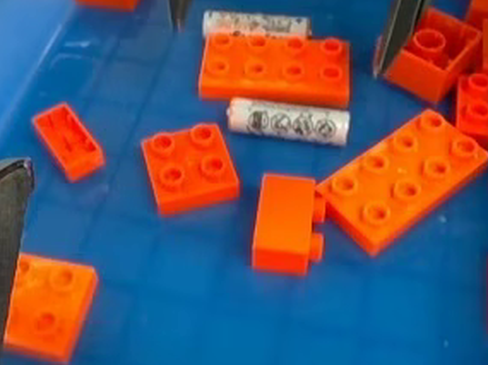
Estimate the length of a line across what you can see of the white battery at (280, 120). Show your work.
Physical size: about 4.6 cm
Endpoints: (229, 114), (348, 129)
Apparent size = sqrt((348 - 229)^2 + (129 - 114)^2) = 120 px
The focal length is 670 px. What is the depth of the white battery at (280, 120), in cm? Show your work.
Depth = focal length * physical size / apparent size = 670 * 4.6 / 120 = 25.7 cm
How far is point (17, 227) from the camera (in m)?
0.097
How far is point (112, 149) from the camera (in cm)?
26.6
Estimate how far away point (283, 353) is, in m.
0.211
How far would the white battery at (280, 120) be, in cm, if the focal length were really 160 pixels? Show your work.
Depth = focal length * physical size / apparent size = 160 * 4.6 / 120 = 6.1 cm
